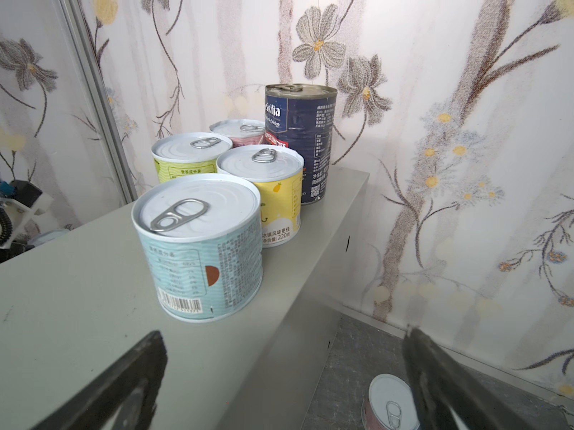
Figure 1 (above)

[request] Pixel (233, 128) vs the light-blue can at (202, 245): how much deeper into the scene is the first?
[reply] It's 0.168 m farther away.
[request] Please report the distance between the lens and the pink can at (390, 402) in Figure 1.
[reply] The depth is 0.384 m.
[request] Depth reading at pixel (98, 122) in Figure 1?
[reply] Roughly 0.673 m from the viewpoint.
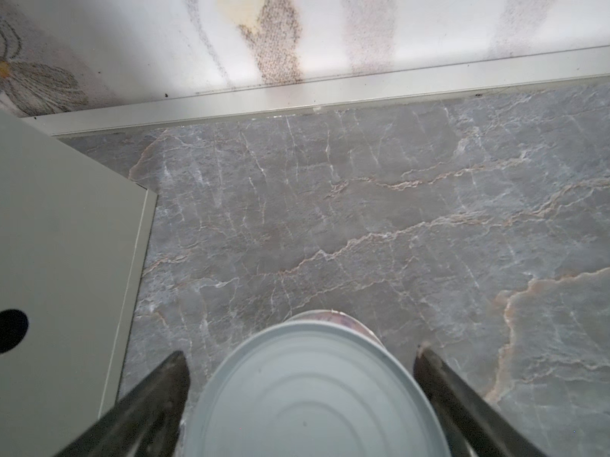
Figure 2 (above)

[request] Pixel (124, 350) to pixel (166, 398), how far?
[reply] I get 0.089 m.
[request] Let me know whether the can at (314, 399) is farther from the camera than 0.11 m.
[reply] no
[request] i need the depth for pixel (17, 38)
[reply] The camera is 0.173 m from pixel (17, 38).
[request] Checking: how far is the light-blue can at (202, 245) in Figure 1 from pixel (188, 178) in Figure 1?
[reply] I'd say 0.070 m.
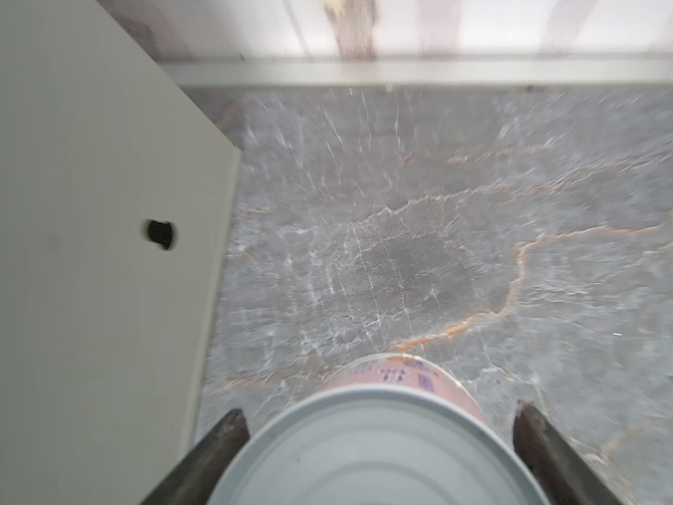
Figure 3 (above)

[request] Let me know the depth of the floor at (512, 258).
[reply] The floor at (512, 258) sits about 0.218 m away.
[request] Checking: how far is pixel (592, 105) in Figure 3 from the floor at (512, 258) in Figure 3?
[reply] It comes to 0.125 m.
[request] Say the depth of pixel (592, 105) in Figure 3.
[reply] Maybe 0.225 m.
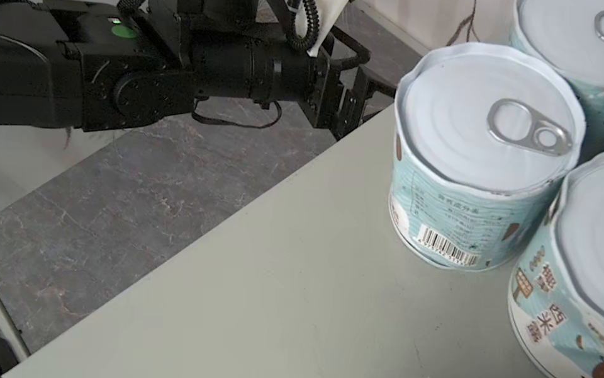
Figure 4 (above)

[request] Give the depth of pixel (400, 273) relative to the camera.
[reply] Close to 0.193 m.
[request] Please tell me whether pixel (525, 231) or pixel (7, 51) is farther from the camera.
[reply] It's pixel (7, 51).
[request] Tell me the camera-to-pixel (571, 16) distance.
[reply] 0.179 m from the camera.
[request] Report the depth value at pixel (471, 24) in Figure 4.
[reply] It's roughly 0.683 m from the lens.
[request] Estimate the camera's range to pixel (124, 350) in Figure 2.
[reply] About 0.149 m from the camera.
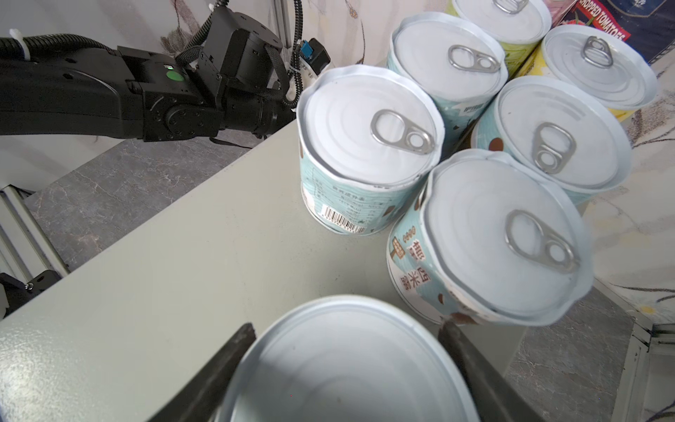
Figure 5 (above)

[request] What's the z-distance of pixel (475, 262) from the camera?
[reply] Around 0.096 m.
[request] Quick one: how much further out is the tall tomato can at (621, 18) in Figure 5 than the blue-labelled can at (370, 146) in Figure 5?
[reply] Close to 0.051 m.
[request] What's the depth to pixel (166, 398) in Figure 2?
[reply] Somewhere near 0.084 m.
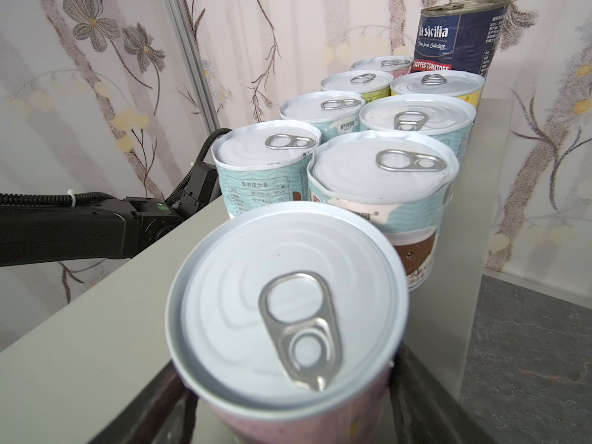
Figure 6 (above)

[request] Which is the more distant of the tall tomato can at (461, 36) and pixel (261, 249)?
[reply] The tall tomato can at (461, 36), it's more distant.
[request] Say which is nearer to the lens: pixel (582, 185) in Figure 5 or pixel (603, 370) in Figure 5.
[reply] It looks like pixel (582, 185) in Figure 5 is nearer.
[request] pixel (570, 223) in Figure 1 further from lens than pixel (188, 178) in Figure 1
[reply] yes
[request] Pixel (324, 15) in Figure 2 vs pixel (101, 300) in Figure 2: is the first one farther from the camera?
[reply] yes
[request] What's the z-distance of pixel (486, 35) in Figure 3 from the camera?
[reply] Roughly 0.252 m from the viewpoint.
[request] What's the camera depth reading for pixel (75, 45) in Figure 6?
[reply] That's 0.503 m.
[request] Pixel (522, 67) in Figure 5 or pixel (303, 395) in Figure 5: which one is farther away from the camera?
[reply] Pixel (522, 67) in Figure 5 lies farther out.
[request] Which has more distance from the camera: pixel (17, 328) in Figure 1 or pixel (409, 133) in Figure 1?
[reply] That's pixel (409, 133) in Figure 1.
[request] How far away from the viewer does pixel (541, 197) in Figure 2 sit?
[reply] Somewhere near 0.140 m.
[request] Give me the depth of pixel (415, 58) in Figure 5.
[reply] Around 0.143 m.
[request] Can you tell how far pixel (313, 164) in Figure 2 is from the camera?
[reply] It's 0.163 m away.
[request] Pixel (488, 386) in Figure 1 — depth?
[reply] Somewhere near 0.465 m.
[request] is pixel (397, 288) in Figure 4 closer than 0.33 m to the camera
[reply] yes
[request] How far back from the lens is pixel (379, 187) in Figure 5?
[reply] 0.103 m.
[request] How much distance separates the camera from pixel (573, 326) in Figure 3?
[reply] The depth is 0.204 m.
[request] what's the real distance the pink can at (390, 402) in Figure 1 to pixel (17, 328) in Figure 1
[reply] Estimated: 0.450 m.
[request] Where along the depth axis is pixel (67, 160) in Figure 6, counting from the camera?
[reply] Maybe 0.546 m.
